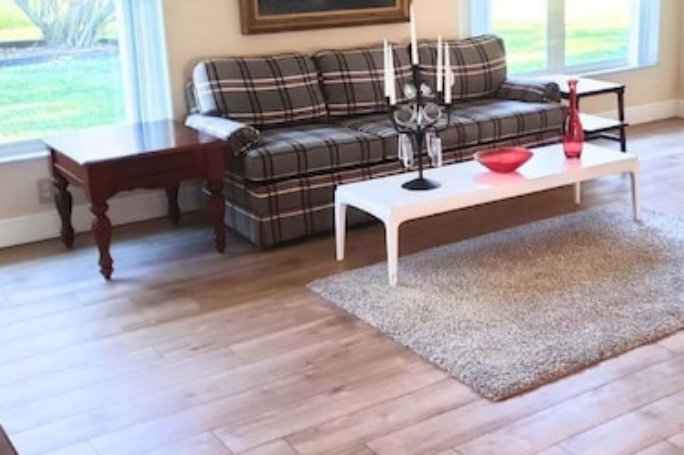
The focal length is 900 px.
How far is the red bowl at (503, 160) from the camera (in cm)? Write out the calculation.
Endpoints: (475, 159), (532, 154)
Physical size ≈ 26.1 cm
Apparent size = sqrt((532 - 475)^2 + (159 - 154)^2) = 57 px
Depth = focal length * physical size / apparent size = 900 * 26.1 / 57 = 412.1 cm
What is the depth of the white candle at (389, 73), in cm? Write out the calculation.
Endpoints: (388, 40), (390, 106)
Physical size ≈ 27.3 cm
Apparent size = sqrt((390 - 388)^2 + (106 - 40)^2) = 66 px
Depth = focal length * physical size / apparent size = 900 * 27.3 / 66 = 372.3 cm
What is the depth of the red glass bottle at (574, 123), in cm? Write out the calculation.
Endpoints: (576, 78), (570, 159)
Physical size ≈ 39.1 cm
Apparent size = sqrt((576 - 570)^2 + (159 - 78)^2) = 81 px
Depth = focal length * physical size / apparent size = 900 * 39.1 / 81 = 434.4 cm
